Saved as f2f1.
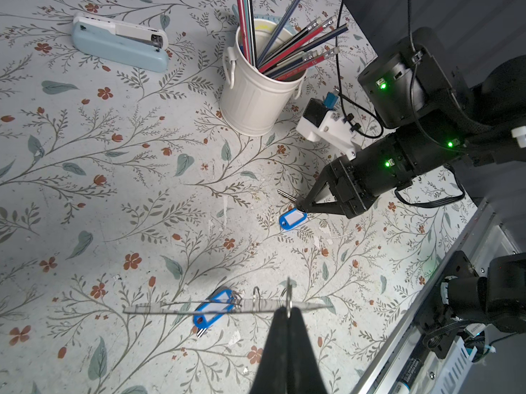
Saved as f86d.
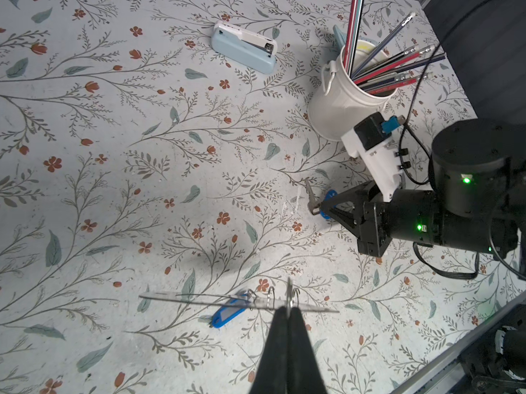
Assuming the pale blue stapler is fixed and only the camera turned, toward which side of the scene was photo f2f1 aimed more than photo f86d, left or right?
Right.
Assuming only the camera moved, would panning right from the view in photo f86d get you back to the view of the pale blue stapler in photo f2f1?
Yes.
